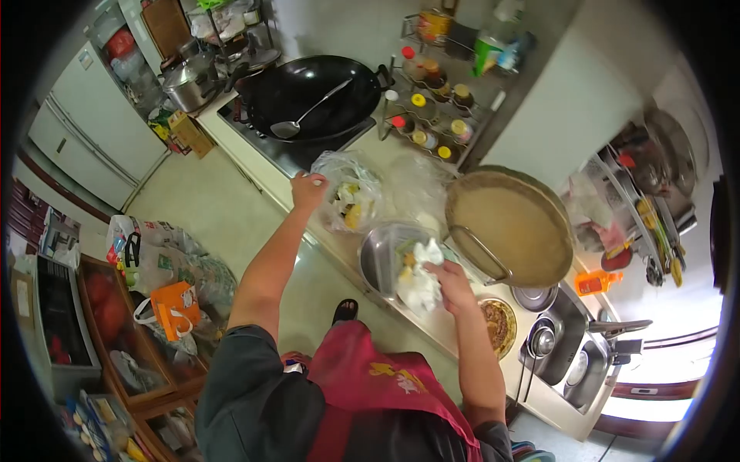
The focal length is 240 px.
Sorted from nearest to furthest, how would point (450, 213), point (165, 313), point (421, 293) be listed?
point (421, 293) → point (450, 213) → point (165, 313)

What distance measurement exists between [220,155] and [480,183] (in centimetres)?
197.9

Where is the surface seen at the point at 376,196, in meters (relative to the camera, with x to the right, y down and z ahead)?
(0.016, -0.106, 0.639)

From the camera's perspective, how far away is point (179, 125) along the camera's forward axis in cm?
127.2

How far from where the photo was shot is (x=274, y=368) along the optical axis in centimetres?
24.5

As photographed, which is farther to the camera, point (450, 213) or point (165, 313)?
point (165, 313)

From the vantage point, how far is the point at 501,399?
31.1 centimetres

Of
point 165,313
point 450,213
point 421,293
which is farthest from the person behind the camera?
point 165,313

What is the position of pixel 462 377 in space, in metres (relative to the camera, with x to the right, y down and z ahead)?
(0.179, 0.277, 0.375)

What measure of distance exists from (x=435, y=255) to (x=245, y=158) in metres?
0.843

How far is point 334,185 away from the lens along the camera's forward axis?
72.8 centimetres

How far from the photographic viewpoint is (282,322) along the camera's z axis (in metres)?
1.390

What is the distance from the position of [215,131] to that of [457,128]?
105.5cm

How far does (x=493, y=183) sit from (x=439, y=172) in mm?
310

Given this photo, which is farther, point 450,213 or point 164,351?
point 164,351

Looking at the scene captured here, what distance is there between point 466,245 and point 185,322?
1.226 metres

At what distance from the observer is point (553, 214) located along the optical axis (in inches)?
13.84

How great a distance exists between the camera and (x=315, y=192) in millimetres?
572

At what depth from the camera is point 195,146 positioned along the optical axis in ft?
5.303

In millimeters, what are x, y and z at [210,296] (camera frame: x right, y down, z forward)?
(-1003, 385, 1204)

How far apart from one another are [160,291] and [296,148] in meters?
0.965

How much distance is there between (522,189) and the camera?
0.381 m

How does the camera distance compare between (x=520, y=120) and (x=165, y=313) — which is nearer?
(x=520, y=120)
